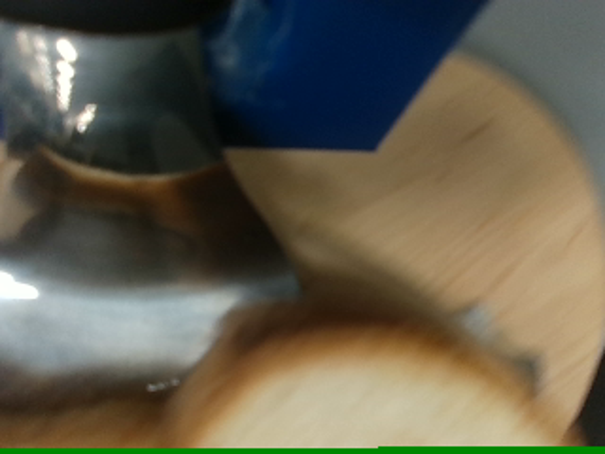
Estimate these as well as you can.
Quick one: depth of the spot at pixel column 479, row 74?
0.120 meters.
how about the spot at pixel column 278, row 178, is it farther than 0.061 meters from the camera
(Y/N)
Y.
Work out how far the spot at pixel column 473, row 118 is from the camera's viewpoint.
I'd estimate 0.119 meters.
